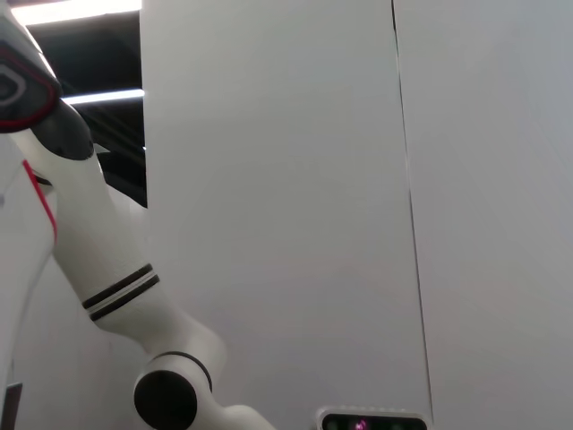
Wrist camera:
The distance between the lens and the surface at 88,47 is 436.7 cm.
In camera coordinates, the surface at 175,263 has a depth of 80.5 cm.
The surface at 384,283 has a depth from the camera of 75.4 cm.
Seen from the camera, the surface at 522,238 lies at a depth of 74.8 cm.
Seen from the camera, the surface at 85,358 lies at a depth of 176.6 cm.
